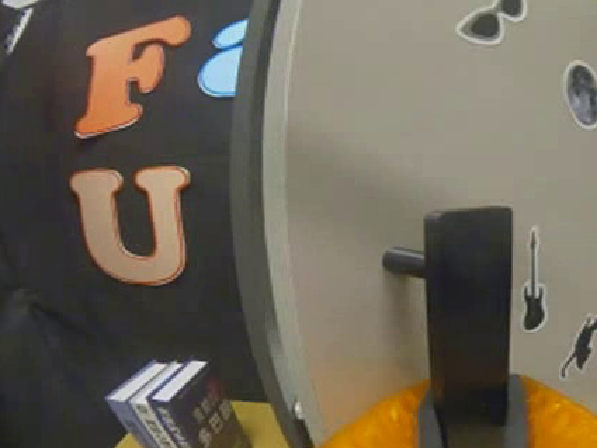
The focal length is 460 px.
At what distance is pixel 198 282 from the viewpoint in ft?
3.00

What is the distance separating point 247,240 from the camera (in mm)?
356

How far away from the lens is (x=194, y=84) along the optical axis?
0.91 metres

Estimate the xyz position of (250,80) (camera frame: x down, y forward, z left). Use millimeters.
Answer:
(-127, 352, 45)

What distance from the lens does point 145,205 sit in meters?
0.91

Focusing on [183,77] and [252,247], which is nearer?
[252,247]

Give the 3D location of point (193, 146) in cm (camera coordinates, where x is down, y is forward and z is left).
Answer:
(-17.0, 89.8, 21.9)

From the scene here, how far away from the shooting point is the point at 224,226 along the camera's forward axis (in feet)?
2.93

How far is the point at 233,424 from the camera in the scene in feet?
2.41

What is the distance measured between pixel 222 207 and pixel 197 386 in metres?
0.39

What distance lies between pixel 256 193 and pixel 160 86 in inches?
27.44

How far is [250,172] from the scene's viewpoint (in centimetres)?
35.3

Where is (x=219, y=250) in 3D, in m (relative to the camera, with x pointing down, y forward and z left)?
(0.057, 0.899, 0.157)

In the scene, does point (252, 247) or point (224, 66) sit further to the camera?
point (224, 66)

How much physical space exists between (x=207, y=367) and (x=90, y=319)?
0.43m

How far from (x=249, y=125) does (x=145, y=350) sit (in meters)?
0.79

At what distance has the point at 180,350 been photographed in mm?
942

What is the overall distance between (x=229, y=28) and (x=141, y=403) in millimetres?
821

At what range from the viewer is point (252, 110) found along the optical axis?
0.35 m

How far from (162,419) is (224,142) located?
1.875ft
